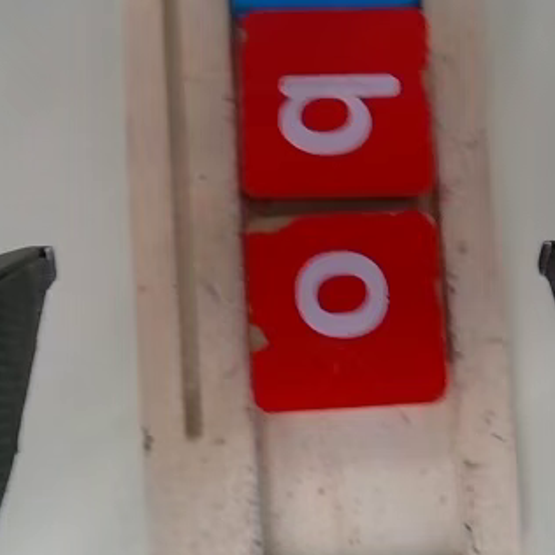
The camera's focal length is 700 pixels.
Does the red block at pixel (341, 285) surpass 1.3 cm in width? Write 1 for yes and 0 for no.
1
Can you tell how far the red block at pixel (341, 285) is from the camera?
0.105 m.
